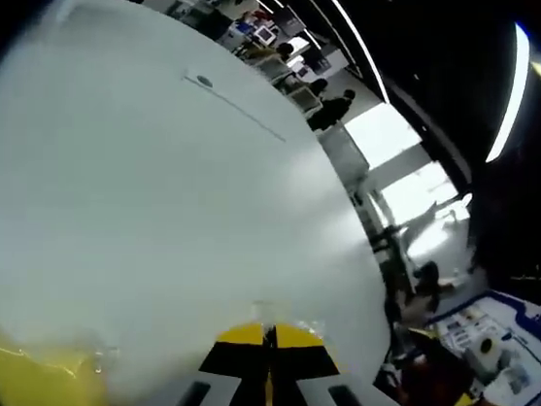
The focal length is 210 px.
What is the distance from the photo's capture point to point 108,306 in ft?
0.255

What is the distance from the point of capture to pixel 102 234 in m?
0.097

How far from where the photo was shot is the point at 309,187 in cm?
44.8

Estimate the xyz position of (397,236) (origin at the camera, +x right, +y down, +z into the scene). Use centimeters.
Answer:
(53.5, 12.7, 73.9)

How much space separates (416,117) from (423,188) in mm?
1724

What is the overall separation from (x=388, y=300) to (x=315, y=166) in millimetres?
498

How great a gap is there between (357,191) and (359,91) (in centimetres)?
465.8

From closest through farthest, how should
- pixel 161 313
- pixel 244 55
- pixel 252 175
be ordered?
1. pixel 161 313
2. pixel 252 175
3. pixel 244 55

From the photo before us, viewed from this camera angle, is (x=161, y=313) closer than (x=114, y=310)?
No

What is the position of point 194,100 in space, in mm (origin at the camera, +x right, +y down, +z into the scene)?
(-113, -159, 270)

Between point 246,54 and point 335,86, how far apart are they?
4312 millimetres

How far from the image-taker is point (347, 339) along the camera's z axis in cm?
24.5

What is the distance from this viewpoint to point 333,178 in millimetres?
760

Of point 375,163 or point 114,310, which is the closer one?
point 114,310

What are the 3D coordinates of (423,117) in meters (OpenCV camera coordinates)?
(3.257, -1.975, 3.236)

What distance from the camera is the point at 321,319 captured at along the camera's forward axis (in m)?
0.225

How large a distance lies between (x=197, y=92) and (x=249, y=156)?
0.480 feet

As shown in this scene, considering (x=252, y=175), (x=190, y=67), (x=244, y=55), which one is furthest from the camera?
(x=244, y=55)

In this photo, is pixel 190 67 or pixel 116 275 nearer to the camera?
pixel 116 275

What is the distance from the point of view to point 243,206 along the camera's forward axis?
22.9 centimetres

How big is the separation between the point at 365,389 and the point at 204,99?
0.371m

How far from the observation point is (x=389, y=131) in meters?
4.473

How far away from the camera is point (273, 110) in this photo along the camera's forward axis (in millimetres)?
608
